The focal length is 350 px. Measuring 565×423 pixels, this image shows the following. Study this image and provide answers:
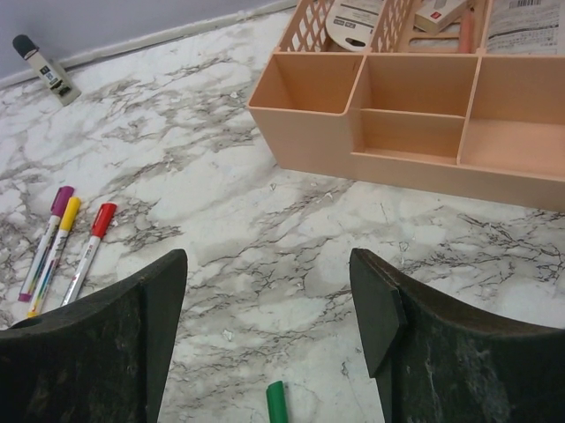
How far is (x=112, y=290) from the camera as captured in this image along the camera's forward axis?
98mm

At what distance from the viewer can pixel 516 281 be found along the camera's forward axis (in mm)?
246

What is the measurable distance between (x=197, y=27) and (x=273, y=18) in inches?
5.02

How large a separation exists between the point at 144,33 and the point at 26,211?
12.88 inches

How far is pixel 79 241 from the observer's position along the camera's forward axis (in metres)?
0.386

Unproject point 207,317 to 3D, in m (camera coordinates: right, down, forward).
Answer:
(-0.066, 0.091, 0.301)

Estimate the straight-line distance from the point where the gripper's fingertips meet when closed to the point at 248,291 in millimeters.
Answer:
162

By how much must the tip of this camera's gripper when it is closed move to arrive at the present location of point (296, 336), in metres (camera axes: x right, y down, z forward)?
(0.016, 0.079, 0.124)

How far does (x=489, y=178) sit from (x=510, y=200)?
33 millimetres

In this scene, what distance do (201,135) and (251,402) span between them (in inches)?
11.28

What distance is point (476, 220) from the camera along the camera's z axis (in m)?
0.273

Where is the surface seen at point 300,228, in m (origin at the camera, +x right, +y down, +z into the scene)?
(0.015, 0.014, 0.315)

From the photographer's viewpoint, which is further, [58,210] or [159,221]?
[58,210]

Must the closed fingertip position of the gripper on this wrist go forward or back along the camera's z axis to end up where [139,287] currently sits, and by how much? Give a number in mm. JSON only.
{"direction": "back", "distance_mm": 50}

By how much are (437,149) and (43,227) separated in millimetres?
441

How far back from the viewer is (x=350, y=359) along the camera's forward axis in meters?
0.254

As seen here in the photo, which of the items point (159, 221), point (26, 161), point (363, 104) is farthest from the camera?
point (26, 161)

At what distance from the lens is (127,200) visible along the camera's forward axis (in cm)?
39.4

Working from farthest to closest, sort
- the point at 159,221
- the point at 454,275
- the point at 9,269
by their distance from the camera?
the point at 9,269 > the point at 159,221 > the point at 454,275

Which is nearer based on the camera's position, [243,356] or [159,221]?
[243,356]

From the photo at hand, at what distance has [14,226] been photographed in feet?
1.408

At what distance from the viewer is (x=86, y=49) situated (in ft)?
1.910

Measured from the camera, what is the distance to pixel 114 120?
18.57 inches

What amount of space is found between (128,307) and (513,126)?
0.988 feet

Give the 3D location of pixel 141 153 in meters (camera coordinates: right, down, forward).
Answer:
(-0.174, -0.073, 0.424)

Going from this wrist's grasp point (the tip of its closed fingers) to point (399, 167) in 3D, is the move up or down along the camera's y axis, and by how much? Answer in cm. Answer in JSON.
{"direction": "up", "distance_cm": 5.5}
